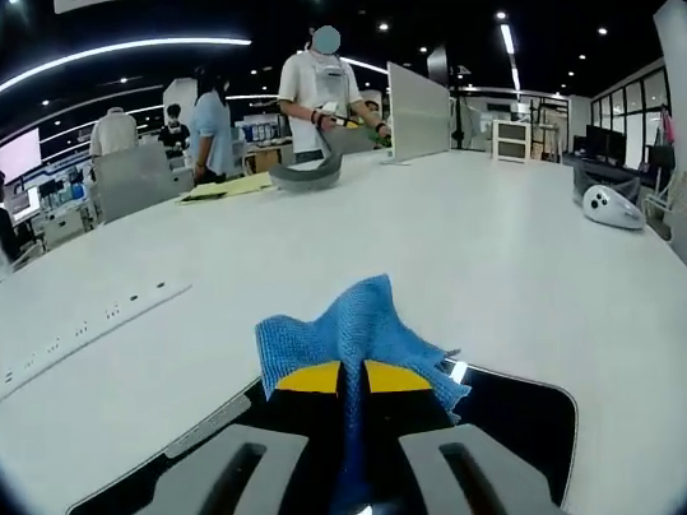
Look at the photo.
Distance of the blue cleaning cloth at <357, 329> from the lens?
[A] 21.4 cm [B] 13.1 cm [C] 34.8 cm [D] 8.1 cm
B
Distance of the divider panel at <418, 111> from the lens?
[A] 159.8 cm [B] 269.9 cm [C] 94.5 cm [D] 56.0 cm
C
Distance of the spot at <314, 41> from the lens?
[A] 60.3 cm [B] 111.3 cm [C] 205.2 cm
B
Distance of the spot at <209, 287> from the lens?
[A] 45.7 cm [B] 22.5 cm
B
